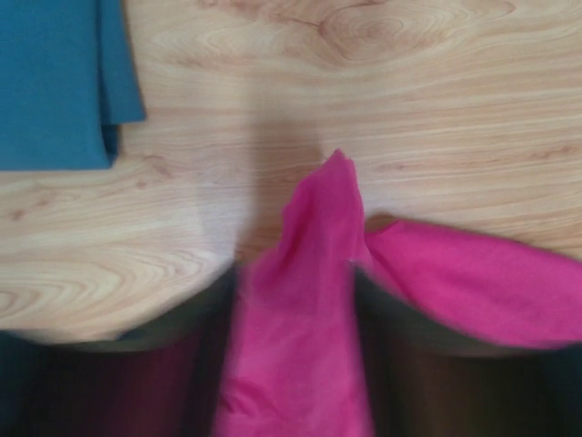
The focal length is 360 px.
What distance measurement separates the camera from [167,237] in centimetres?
28.2

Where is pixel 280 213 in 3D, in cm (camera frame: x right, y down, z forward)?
(-1.3, -0.6, 28.6)

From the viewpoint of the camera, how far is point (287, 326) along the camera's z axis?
282 mm

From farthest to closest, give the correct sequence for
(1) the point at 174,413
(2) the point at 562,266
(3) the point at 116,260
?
1. (2) the point at 562,266
2. (3) the point at 116,260
3. (1) the point at 174,413

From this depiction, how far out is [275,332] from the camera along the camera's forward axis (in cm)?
28.4

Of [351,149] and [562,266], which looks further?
[562,266]

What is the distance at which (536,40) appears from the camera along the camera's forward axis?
10.78 inches

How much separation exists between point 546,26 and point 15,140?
0.391 m

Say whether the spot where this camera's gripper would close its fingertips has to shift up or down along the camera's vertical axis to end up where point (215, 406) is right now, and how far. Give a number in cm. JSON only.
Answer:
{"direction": "down", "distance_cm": 2.9}

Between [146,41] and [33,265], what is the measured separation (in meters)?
0.194

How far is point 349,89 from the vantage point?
27.0cm

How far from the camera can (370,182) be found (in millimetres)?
288

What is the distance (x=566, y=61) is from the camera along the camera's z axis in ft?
0.917

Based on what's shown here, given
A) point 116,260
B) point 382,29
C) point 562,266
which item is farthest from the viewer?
point 562,266

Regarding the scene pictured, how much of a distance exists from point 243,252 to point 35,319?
179 millimetres

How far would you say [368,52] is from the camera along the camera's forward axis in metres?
0.265

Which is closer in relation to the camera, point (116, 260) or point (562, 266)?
point (116, 260)

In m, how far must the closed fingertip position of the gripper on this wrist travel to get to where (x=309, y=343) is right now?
0.157

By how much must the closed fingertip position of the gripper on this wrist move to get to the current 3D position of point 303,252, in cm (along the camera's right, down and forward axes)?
(0.6, 0.4, 12.6)

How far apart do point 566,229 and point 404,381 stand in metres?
0.333

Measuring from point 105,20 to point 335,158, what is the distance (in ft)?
0.596

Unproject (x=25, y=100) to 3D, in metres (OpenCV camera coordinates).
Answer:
(-0.173, -0.076, 0.222)

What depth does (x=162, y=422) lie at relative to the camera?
6.3 centimetres

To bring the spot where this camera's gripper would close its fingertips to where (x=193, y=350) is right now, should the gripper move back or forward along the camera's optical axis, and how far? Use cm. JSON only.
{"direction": "back", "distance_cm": 7.7}

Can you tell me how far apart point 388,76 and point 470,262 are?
0.171m

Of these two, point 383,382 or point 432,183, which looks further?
point 432,183

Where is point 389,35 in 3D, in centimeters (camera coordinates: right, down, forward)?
(6.9, -13.8, 26.3)
